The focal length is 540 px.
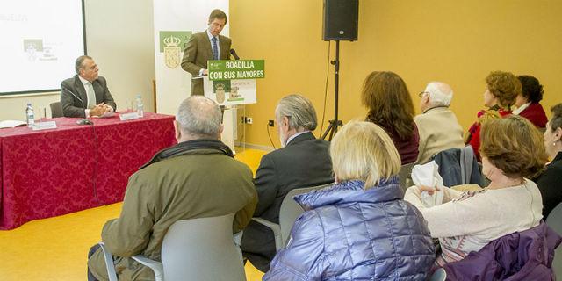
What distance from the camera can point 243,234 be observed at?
2.61 meters

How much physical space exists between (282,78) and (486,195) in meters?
5.31

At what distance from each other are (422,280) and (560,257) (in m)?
0.91

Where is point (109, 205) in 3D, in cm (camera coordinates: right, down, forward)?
(-149, 57, 469)

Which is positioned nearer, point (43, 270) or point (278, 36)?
point (43, 270)

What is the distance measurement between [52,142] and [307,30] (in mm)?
3518

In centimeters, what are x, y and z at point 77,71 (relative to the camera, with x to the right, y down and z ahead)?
(-187, -63, 496)

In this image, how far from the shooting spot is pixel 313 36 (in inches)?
259

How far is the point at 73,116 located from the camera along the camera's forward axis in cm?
475

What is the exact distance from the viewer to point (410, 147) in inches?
124

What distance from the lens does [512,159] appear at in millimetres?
1854

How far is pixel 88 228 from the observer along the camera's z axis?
13.6 ft

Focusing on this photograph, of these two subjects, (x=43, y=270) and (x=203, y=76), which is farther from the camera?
(x=203, y=76)

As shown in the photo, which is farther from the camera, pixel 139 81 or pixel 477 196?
pixel 139 81

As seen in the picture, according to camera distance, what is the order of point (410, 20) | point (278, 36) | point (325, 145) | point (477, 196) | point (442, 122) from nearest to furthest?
point (477, 196), point (325, 145), point (442, 122), point (410, 20), point (278, 36)

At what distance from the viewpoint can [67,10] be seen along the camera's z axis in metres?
6.23

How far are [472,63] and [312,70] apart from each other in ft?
6.59

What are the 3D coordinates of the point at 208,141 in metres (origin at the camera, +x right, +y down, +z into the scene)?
(-0.30, 0.01, 2.23)

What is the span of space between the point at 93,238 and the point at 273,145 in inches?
138

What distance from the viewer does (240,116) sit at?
7.47m

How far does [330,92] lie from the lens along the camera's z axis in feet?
21.5

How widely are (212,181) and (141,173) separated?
0.89ft

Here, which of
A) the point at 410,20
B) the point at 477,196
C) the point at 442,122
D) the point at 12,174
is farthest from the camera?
the point at 410,20
